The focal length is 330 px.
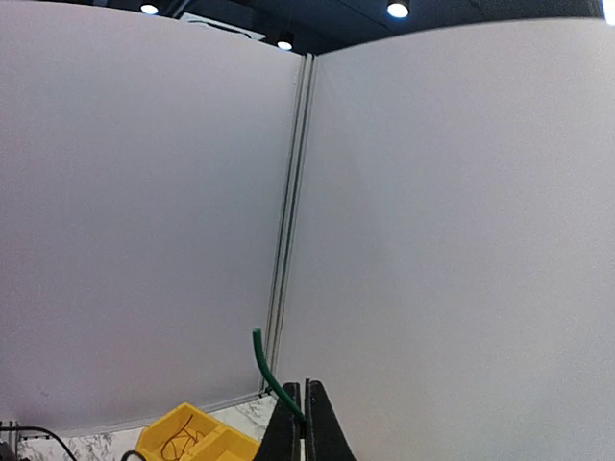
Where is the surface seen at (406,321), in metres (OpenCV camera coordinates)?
(0.200, 0.174, 0.579)

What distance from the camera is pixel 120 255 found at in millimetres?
628

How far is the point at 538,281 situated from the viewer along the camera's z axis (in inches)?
15.36

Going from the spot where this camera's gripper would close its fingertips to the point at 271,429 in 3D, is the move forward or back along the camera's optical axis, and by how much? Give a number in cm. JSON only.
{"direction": "back", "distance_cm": 2.7}

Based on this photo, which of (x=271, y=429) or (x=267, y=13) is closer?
(x=271, y=429)

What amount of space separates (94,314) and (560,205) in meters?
0.87

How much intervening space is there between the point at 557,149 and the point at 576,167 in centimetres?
3.8

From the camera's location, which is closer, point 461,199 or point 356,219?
point 461,199

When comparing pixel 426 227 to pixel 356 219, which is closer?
pixel 426 227

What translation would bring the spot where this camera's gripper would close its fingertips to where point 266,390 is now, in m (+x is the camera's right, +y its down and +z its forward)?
(-0.101, 0.442, 0.829)

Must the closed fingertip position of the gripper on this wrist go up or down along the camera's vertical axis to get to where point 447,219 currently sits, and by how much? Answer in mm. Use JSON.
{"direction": "up", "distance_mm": 66}

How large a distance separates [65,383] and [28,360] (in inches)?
4.14

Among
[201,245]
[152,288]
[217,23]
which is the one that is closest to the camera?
[152,288]

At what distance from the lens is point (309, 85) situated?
807mm

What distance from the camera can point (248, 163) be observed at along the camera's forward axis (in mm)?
778

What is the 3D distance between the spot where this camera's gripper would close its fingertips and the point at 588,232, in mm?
460

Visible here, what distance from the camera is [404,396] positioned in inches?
22.30

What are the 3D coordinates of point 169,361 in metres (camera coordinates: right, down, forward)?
(-0.324, 0.333, 0.738)

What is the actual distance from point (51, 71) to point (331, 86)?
626mm

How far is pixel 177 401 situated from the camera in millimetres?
768

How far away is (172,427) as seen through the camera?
0.63m

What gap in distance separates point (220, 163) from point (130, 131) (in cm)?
22.2

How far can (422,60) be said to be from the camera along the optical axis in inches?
21.49

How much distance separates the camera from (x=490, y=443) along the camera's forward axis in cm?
41.3

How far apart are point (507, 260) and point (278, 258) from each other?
587 mm

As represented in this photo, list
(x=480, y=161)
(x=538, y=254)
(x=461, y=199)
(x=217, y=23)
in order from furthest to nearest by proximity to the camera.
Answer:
(x=217, y=23) → (x=461, y=199) → (x=480, y=161) → (x=538, y=254)

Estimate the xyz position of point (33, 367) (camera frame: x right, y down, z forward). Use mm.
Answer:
(-591, 309, 523)
